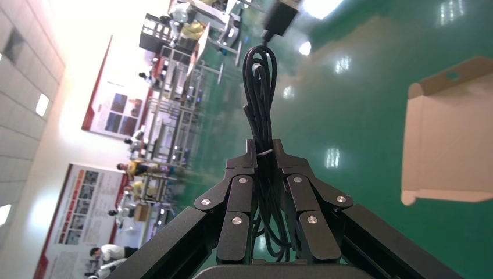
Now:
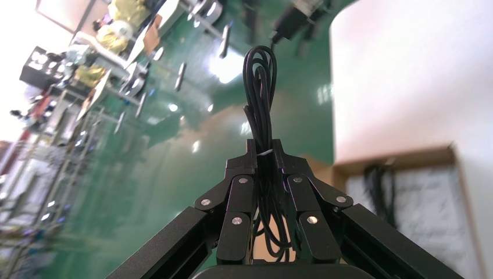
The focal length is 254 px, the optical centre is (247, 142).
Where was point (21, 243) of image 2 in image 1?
[162, 176]
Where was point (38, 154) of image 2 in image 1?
[162, 107]
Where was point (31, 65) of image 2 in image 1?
[145, 31]
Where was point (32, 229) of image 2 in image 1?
[167, 166]
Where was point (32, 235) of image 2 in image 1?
[167, 171]
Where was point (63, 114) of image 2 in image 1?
[174, 72]
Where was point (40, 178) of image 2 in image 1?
[166, 126]
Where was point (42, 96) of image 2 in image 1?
[156, 58]
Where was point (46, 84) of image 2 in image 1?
[157, 47]
